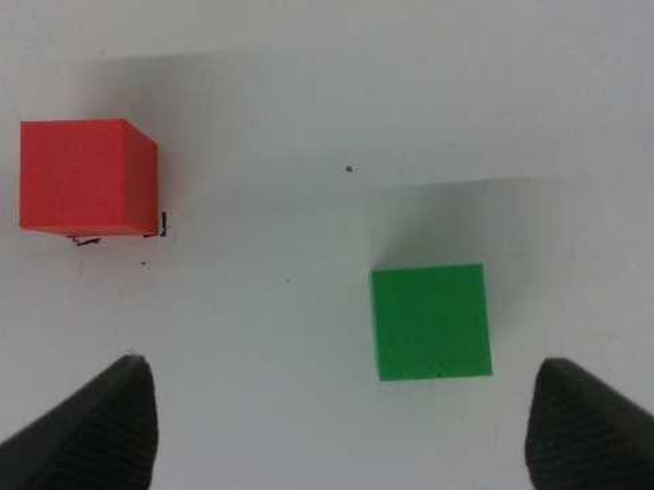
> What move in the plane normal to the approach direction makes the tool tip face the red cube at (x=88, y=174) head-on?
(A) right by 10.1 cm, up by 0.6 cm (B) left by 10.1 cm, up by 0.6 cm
(B) left by 10.1 cm, up by 0.6 cm
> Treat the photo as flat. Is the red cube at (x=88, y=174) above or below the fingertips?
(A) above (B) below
(A) above
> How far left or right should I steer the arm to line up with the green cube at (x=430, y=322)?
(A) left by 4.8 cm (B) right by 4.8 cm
(B) right by 4.8 cm
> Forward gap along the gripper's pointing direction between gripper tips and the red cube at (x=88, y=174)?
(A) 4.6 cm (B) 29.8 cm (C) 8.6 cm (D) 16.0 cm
(D) 16.0 cm
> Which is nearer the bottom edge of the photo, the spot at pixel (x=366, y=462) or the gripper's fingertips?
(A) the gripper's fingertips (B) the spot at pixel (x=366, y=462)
(B) the spot at pixel (x=366, y=462)
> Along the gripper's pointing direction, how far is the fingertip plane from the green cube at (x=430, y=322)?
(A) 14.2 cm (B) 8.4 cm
(A) 14.2 cm
